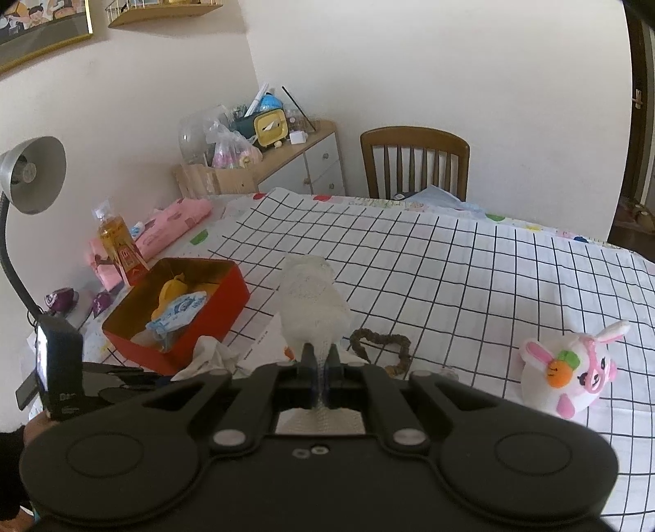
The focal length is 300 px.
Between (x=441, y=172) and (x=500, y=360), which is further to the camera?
(x=441, y=172)

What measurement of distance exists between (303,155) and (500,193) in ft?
2.635

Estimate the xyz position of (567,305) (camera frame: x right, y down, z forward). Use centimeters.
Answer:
(34.9, 3.7, 32.8)

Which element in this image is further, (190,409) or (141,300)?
(141,300)

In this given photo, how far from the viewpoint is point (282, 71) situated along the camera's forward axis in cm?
110.7

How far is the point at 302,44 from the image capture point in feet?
3.257

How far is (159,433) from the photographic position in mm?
53

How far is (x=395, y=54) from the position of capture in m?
0.891

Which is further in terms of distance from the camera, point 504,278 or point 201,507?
point 504,278

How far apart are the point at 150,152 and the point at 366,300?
33.67 inches

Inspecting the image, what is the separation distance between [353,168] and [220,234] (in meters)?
0.845

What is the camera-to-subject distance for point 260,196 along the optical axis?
0.784m

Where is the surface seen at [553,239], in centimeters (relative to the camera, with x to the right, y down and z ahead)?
(42.3, -7.2, 43.4)

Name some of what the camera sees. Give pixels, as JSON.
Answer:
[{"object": "white mesh cloth", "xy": [314, 307]}]

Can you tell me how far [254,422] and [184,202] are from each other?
2.829 ft

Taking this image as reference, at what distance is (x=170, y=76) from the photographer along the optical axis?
2.589 ft

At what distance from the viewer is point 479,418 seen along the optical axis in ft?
0.194

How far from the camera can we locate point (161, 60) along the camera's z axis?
73.0 cm
